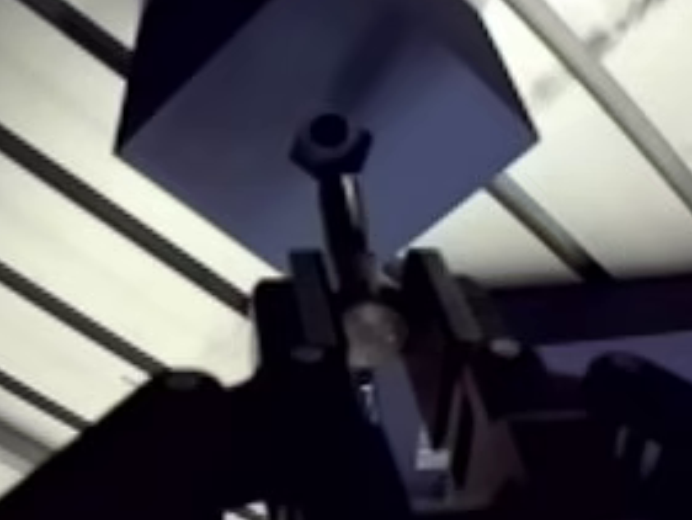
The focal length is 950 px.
**Question:** Report the depth value at pixel (225, 210). (Unit: centimetres)
**Answer:** 23.4 cm

**Question:** What depth does the camera see pixel (528, 139) at (centimetres)?
**Answer:** 23.0 cm

**Question:** Pixel (8, 126): how much farther than pixel (442, 420) (centimetres)?
**Answer:** 13.8 cm

**Question:** is pixel (124, 28) further away than 60 cm from cam
Reply YES or NO.
**Answer:** NO

**Question:** depth of pixel (572, 365)
(Unit: centimetres)
**Answer:** 36.2 cm

**Question:** Is the separation between pixel (474, 1) and the camera under 40 cm? Reply YES or NO.
**Answer:** YES

**Question:** Pixel (528, 139) from pixel (225, 210), distance (centimetres)?
**Answer:** 7.7 cm

**Question:** Pixel (442, 420) to pixel (474, 1), how far (centimetres)?
**Answer:** 16.5 cm

